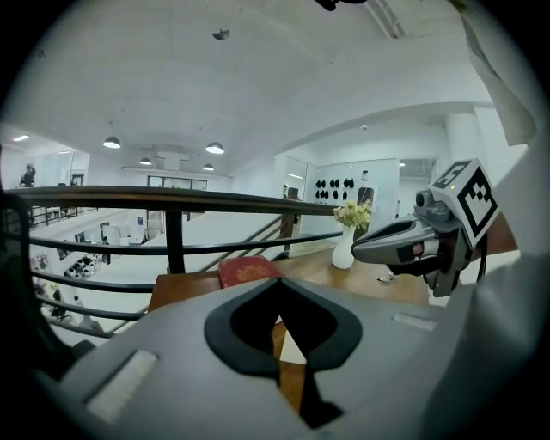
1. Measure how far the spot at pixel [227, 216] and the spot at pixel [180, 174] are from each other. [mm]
4361 mm.
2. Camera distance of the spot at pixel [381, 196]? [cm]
262.1 cm.
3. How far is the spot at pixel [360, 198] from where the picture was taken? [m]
1.328 m.
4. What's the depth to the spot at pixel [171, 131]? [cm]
300.3 cm.
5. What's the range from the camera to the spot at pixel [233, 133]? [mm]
3725 mm.
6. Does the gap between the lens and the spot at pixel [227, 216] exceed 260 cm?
No.
